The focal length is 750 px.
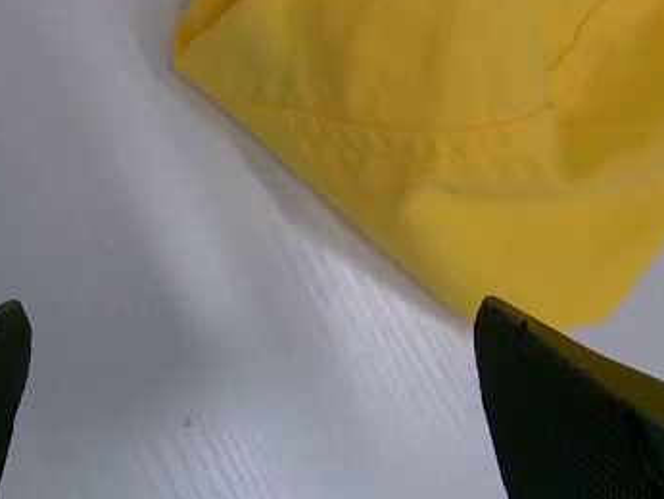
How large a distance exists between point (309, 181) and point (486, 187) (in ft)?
0.162

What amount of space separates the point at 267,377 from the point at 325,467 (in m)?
0.035

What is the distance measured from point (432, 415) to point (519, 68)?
0.117 m

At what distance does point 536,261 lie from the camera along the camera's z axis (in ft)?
0.759

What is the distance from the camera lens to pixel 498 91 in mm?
194

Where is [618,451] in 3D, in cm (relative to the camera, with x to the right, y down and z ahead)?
(3.5, 2.5, 9.7)

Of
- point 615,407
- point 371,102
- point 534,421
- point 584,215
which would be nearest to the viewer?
point 615,407

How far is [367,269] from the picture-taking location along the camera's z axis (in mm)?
244

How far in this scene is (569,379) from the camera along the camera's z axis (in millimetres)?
111

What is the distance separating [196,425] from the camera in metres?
0.226

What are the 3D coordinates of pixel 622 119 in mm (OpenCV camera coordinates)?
(90, -41, 242)

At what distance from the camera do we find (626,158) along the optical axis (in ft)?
0.775

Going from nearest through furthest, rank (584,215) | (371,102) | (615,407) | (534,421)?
(615,407) → (534,421) → (371,102) → (584,215)

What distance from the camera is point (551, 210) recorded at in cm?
22.7

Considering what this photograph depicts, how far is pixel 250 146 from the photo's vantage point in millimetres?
230

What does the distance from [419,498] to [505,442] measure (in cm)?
12.2

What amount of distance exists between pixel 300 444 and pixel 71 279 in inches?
3.44

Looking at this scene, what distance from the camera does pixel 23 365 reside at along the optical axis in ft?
0.477

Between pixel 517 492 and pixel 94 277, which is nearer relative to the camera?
pixel 517 492

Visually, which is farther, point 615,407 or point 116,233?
point 116,233

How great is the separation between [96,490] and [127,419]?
0.074ft

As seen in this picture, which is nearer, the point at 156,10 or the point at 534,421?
the point at 534,421

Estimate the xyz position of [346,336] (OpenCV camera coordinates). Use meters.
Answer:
(0.004, 0.028, 0.242)
